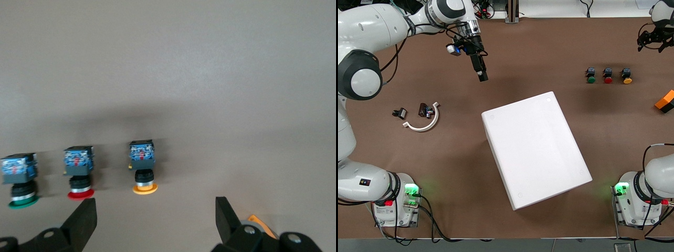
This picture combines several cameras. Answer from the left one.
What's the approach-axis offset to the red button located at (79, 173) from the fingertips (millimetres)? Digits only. 138
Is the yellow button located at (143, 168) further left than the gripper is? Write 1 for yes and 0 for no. 1
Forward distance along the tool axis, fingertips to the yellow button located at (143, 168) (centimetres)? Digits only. 13.9
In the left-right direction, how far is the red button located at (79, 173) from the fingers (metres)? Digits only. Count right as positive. -0.123
